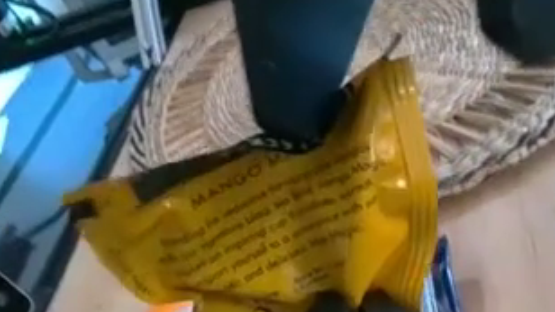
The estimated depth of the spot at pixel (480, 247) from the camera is 10.8 in.
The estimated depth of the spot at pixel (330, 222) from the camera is 4.0 in.
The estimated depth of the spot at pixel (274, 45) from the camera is 3.9 in.
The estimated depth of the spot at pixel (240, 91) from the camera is 18.7 in.
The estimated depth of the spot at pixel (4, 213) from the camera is 86.8 in.
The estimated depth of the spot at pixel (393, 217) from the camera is 4.1 in.
